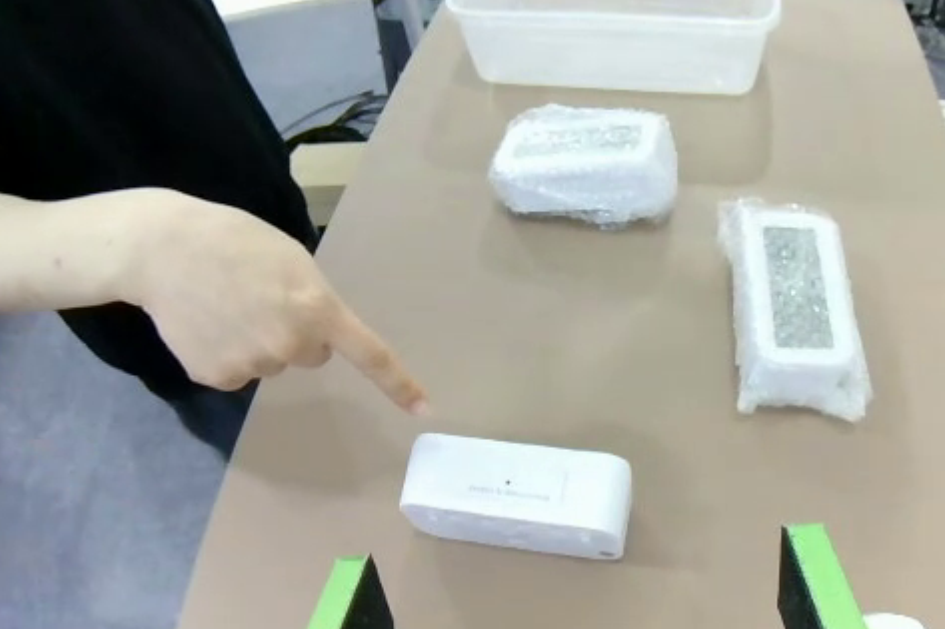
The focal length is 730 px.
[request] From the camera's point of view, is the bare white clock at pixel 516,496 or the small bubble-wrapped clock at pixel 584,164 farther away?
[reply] the small bubble-wrapped clock
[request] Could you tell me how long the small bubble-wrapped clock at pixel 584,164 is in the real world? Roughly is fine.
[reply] 15 cm
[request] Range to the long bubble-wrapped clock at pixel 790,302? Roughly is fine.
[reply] 49 cm
